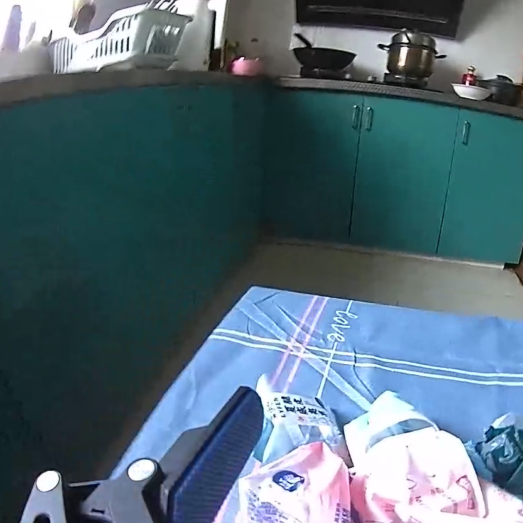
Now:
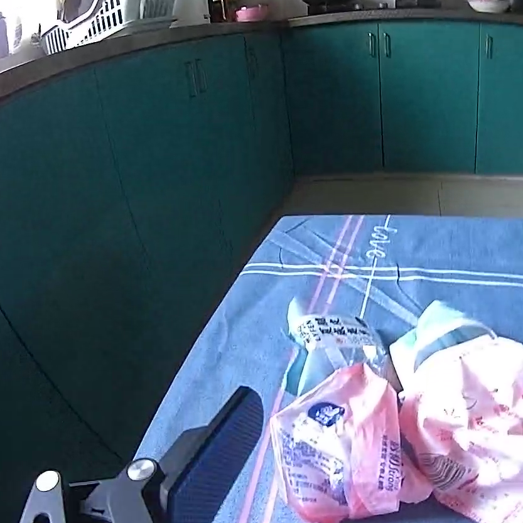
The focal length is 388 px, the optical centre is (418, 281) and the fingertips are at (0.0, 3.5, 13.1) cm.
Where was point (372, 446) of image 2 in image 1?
[327, 511]
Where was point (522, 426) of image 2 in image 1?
[453, 506]
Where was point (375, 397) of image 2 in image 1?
[331, 471]
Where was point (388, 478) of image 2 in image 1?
out of view
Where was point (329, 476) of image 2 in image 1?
out of view
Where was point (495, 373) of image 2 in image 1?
[434, 462]
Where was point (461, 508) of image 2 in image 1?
out of view
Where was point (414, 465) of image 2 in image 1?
out of view
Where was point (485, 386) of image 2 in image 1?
[425, 471]
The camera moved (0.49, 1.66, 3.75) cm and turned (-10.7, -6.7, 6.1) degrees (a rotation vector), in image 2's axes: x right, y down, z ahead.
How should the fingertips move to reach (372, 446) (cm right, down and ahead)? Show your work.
In image 1: (327, 511)
Lens distortion: too large to triangulate
Depth ~ 15.5 cm
Right of the camera ~ -2.0 cm
Down from the camera ~ 7.1 cm
From the fingertips = (right, down, depth) - fingertips = (-2.0, 7.1, 15.5) - (0.0, 3.5, 13.1) = (-2.0, 3.6, 2.4) cm
Is that point where the fingertips would close? no
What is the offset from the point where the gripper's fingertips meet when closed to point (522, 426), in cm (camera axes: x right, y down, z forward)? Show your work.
In image 1: (453, 506)
Lens distortion: too large to triangulate
Depth ~ 15.8 cm
Right of the camera ~ 4.6 cm
Down from the camera ~ 6.4 cm
From the fingertips = (right, down, depth) - fingertips = (4.6, 6.4, 15.8) - (0.0, 3.5, 13.1) = (4.6, 2.9, 2.7) cm
Is that point where the fingertips would close? no
